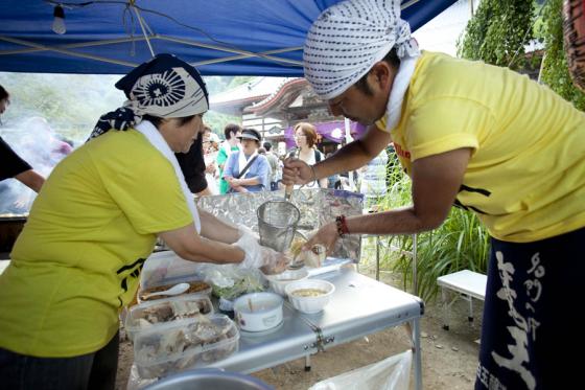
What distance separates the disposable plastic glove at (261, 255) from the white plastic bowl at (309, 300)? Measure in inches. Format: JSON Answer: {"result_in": 8}
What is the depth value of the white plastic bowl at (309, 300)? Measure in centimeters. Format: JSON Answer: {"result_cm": 111}
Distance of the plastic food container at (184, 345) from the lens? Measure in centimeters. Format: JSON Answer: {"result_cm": 94}
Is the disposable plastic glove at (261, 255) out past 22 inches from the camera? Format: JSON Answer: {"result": true}
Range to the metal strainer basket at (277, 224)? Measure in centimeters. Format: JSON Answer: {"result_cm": 150}
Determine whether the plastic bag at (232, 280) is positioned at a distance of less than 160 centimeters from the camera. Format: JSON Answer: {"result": true}
